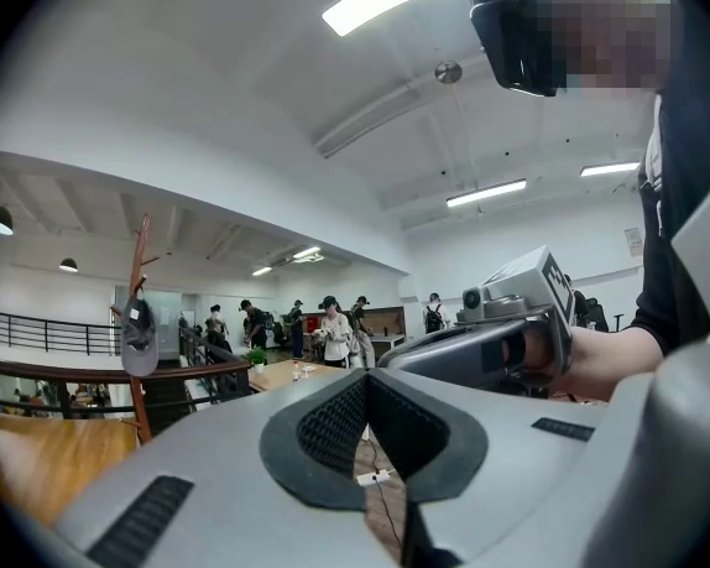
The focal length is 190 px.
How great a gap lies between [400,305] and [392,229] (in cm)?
184.2

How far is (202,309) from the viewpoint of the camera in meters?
5.171

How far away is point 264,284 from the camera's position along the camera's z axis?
6.369 metres

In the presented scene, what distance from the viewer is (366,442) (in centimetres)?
155.8

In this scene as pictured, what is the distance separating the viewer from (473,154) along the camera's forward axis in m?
2.107

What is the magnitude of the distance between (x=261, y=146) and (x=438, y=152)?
7.623 feet

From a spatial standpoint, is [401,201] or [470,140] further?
[401,201]

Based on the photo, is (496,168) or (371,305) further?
(371,305)

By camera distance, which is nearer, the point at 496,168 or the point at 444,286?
the point at 496,168

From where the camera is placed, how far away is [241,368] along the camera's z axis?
122.4cm

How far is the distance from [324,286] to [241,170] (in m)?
4.464

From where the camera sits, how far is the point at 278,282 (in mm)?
6648

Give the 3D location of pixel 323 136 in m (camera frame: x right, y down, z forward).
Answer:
(-0.418, -1.819, 1.937)

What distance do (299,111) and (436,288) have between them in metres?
3.855

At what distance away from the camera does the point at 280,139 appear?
1685 millimetres

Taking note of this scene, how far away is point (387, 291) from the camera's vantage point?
4.656 m

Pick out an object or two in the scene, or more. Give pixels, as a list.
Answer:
- coat stand (137, 260)

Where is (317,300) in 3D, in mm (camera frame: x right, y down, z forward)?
(-1181, 505, 5788)
